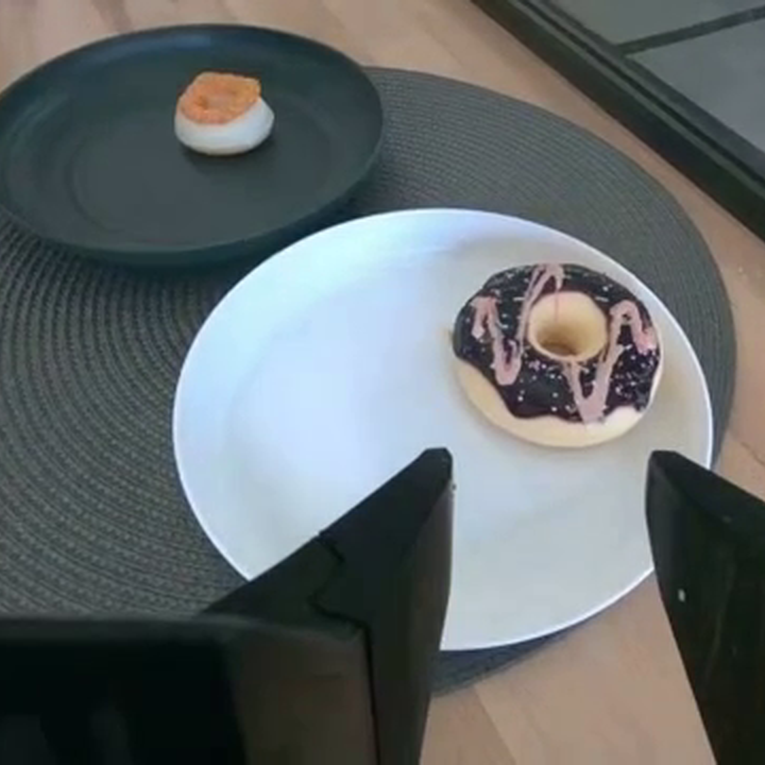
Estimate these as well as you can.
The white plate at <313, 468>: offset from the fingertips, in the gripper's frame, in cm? Move 7.0 cm left, 5.8 cm down and 12.3 cm forward.
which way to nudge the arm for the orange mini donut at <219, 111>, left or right Hmm, left.
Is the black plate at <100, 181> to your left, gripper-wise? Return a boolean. true
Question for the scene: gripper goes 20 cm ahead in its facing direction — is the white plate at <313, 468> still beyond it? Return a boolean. false
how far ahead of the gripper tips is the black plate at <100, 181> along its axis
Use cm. 25.0 cm.
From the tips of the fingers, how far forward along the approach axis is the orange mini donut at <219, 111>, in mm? 270 mm from the fingertips.
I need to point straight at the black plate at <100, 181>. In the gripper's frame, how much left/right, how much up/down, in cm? The in-plane displacement from the gripper axis to the black plate at <100, 181> amounts to 19.6 cm left and 3.1 cm up.
